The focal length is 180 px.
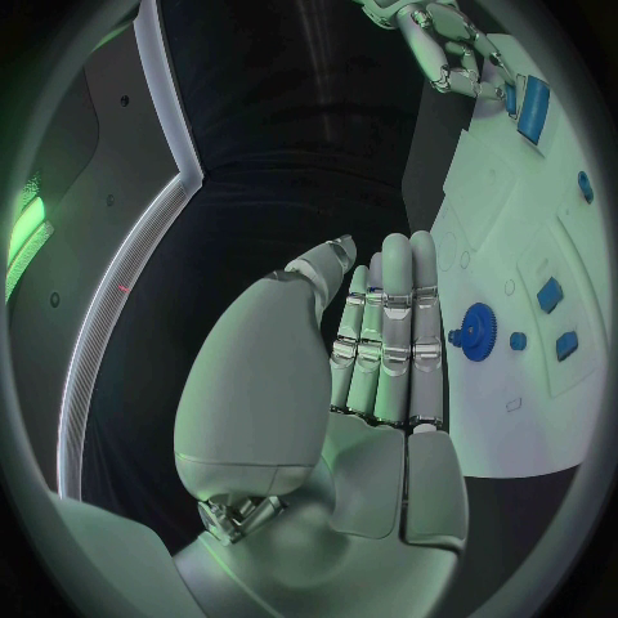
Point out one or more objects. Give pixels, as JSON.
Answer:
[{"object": "blue gear", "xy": [478, 330]}, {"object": "larger blue cylinder", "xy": [532, 108]}]

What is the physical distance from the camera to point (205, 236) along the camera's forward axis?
1.017 metres

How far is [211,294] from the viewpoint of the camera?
2.774 feet

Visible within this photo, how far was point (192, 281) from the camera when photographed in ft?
2.944

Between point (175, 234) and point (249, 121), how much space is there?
0.913 m

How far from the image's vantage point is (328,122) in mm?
860

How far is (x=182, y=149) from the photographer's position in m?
1.135

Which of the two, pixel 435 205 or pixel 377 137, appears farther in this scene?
pixel 377 137

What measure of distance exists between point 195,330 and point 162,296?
41.2 centimetres

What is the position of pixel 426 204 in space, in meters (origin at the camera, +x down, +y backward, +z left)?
(-0.214, -0.353, -0.293)

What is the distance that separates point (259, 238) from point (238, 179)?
2.074 ft

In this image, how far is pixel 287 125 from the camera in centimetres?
93.8

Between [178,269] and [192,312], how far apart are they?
35.2cm

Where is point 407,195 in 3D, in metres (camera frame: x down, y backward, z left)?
(-0.315, -0.495, -0.331)

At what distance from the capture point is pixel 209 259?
936 millimetres

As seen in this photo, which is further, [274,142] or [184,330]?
[274,142]

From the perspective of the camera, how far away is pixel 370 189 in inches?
37.87

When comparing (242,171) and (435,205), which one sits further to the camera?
(242,171)
